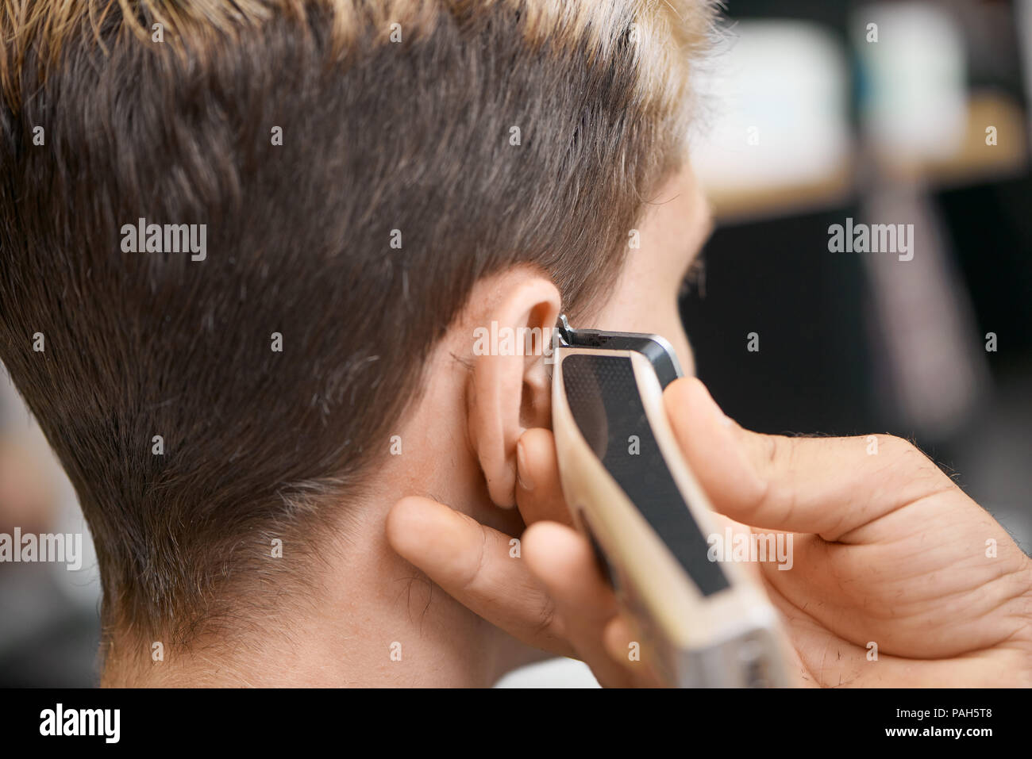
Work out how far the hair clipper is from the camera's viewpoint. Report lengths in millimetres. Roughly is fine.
The z-distance from the camera to the hair clipper is 262 mm.

